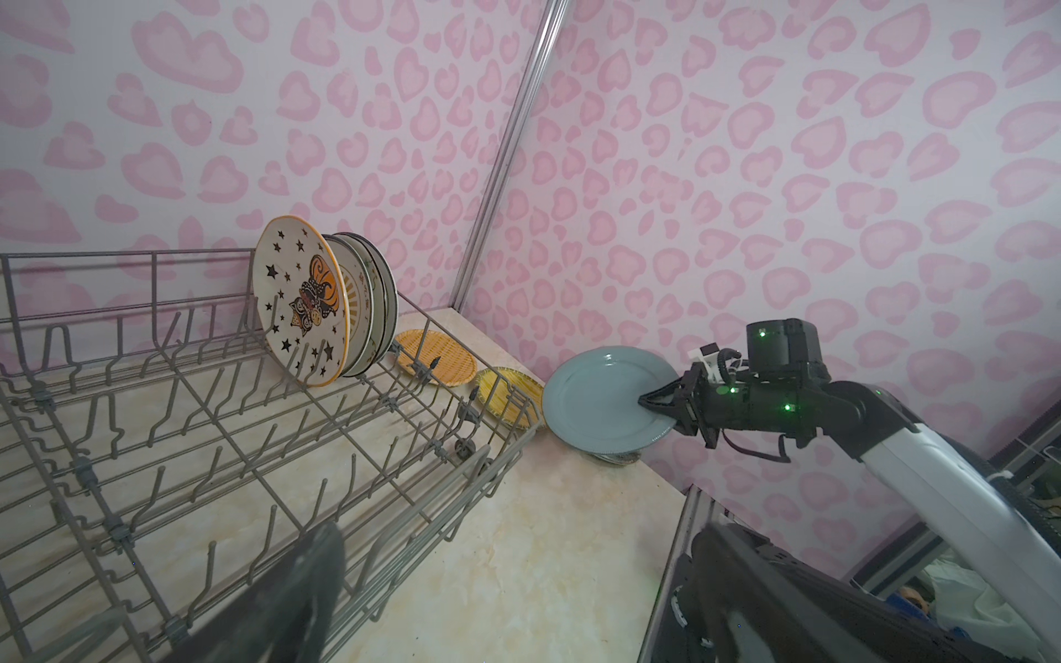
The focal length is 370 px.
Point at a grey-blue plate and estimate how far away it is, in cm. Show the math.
Location: (594, 415)
Endpoints: (606, 453), (612, 346)
Size in pixels = √((612 - 606)² + (453 - 346)²) = 107 px
Real size ≈ 17.9 cm
Depth = focal length × real size / size in pixels = 370 × 17.9 / 107 = 61.9 cm
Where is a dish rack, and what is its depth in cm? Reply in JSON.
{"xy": [178, 461], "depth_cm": 41.5}
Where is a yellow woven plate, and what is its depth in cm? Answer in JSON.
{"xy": [455, 371], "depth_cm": 76.3}
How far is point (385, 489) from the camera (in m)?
0.499
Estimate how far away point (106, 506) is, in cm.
33.1
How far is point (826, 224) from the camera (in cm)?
63.4
